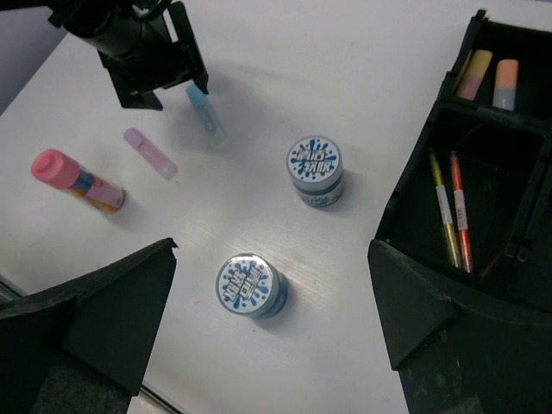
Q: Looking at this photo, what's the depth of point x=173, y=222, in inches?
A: Point x=173, y=222 sits about 18.6 inches away.
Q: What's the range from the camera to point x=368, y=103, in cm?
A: About 47.6 centimetres.
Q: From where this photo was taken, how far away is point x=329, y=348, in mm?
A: About 375 millimetres.
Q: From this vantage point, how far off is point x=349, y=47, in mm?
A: I'd estimate 519 millimetres.
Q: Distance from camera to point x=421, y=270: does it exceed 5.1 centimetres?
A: Yes.
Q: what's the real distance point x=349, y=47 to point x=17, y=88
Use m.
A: Around 0.658 metres, point to point.
